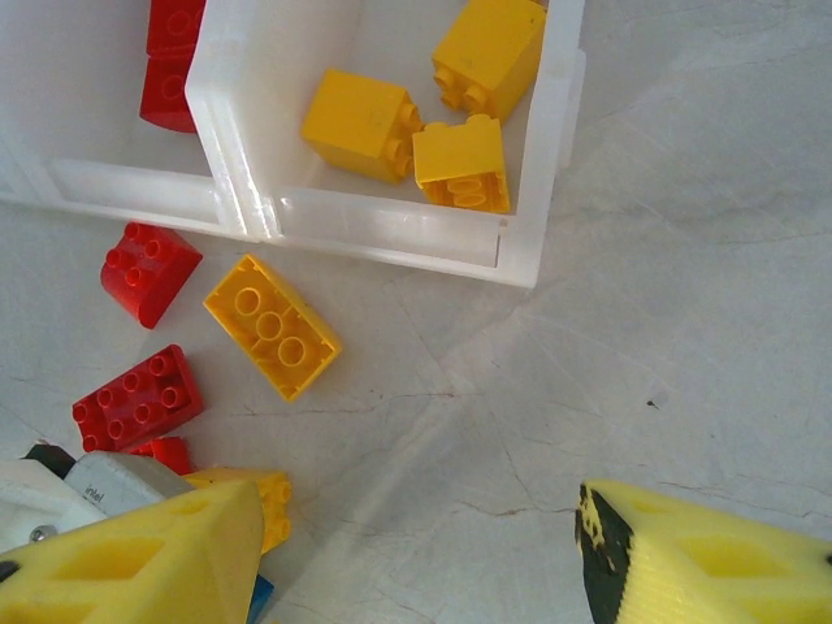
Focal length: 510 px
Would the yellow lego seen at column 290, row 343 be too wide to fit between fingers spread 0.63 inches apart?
Yes
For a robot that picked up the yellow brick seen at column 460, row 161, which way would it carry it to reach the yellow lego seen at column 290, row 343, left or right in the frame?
Left
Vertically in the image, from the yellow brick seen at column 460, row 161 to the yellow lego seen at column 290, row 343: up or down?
Down
